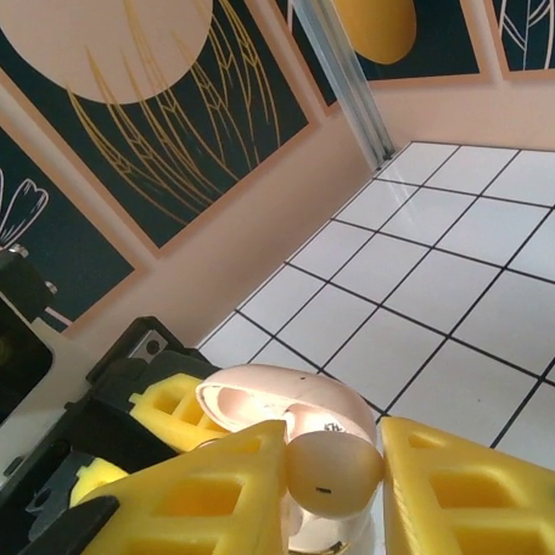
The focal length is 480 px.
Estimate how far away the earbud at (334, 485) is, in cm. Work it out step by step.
Actual size ≈ 1.5 cm
Endpoints: (334, 432), (334, 519)
Size in pixels = 519 - 432 = 87 px
Depth = focal length · actual size / size in pixels = 480 · 1.5 / 87 = 8.3 cm
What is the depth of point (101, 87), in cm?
58.8
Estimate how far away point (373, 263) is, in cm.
61.7
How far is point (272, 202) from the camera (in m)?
0.766
